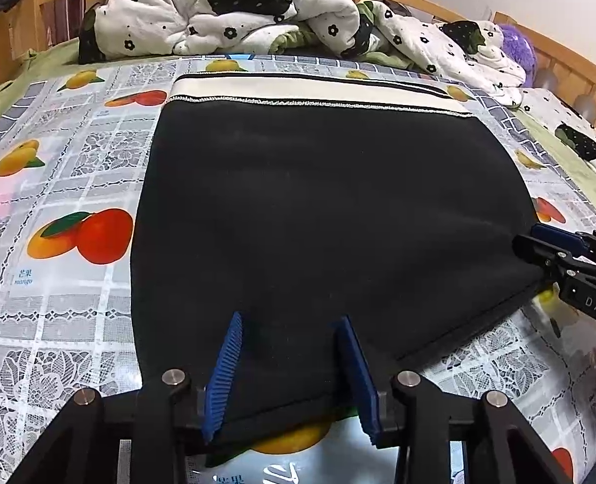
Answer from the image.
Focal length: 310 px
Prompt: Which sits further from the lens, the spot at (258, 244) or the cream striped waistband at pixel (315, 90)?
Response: Farther: the cream striped waistband at pixel (315, 90)

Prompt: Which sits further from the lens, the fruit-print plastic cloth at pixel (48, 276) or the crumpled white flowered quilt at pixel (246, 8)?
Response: Farther: the crumpled white flowered quilt

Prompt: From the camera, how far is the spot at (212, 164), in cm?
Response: It's roughly 18.3 cm from the lens.

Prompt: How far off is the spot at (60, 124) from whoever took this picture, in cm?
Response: About 27.0 cm from the camera.

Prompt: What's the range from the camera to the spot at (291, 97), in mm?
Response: It's 246 mm away.

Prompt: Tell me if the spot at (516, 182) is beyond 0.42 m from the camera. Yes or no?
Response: no

